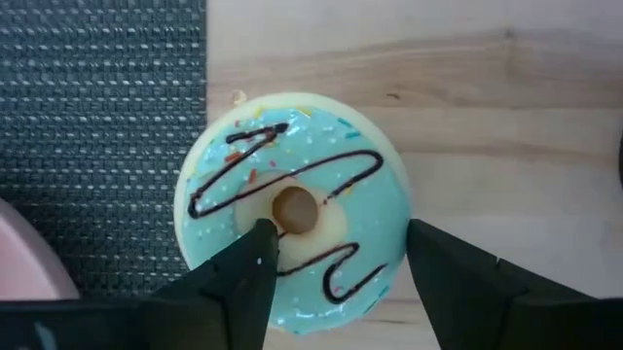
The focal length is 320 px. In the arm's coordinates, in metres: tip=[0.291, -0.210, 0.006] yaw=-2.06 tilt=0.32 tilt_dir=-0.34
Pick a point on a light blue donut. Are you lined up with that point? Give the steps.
Light blue donut: pixel (291, 210)
Spot straight below the gripper: (343, 230)
Error right in the image ≈ -0.018 m
Error up in the image ≈ 0.008 m
Image right, in the arm's axes = (cos(yaw), sin(yaw)) = (cos(-2.06), sin(-2.06)) = (-0.470, -0.883)
Image up, in the arm's axes = (-sin(yaw), cos(yaw)) = (0.883, -0.470)
Move = error right * image right + error up * image up = -0.018 * (-0.470, -0.883) + 0.008 * (0.883, -0.470) = (0.016, 0.012) m
New position = tip + move = (0.291, -0.210) + (0.016, 0.012) = (0.307, -0.198) m
Length of the move = sqrt(0.016^2 + 0.012^2) = 0.02000 m
Lined up (within 0.02 m)? 0.02000 >= 0.02, so no
